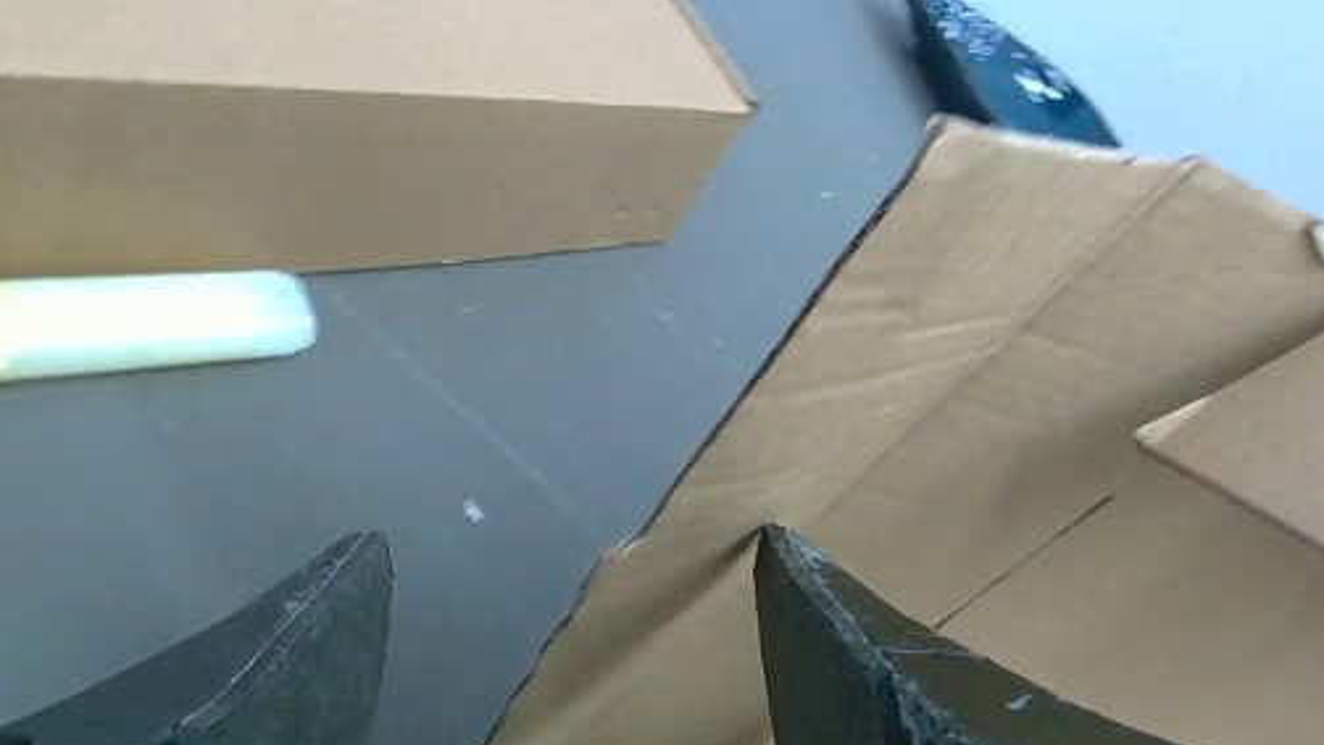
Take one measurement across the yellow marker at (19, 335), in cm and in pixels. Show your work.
Real size ≈ 2.1 cm
Edges: (19, 284), (20, 379)
Size in pixels = √((20 − 19)² + (379 − 284)²) = 95 px
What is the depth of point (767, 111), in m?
0.49
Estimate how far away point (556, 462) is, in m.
0.30
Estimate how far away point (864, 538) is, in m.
0.18
